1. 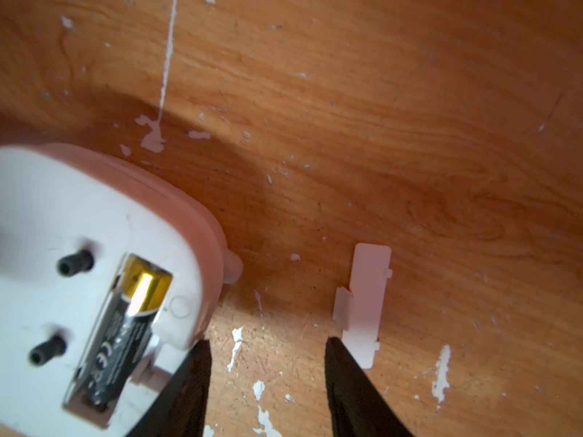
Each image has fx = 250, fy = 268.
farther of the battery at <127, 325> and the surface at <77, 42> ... the surface at <77, 42>
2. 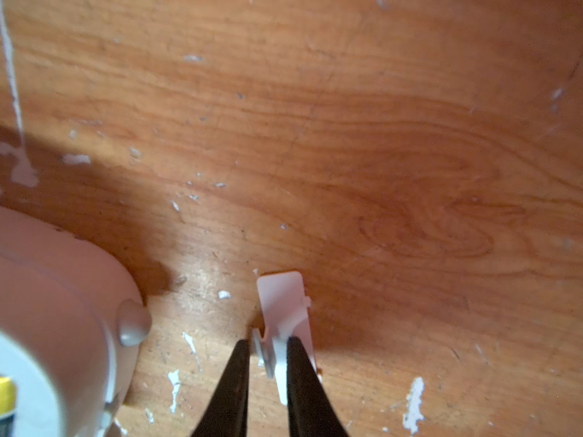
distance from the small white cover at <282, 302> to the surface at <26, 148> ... 4 inches
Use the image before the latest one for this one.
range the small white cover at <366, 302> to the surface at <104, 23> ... 7 inches
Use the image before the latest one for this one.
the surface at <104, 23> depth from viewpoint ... 4 inches
